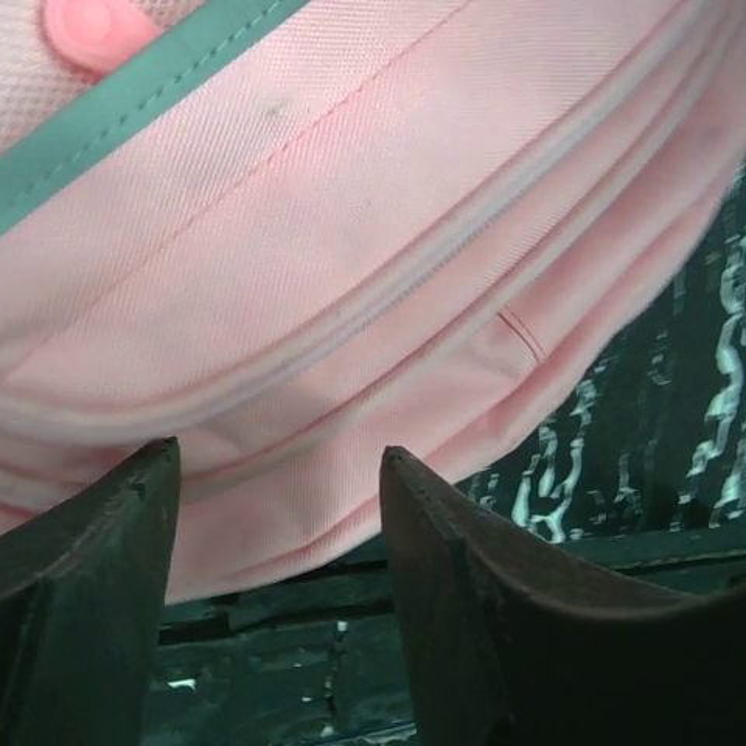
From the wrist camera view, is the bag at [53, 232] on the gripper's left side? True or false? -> true
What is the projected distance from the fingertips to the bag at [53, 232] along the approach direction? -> 0.018 metres
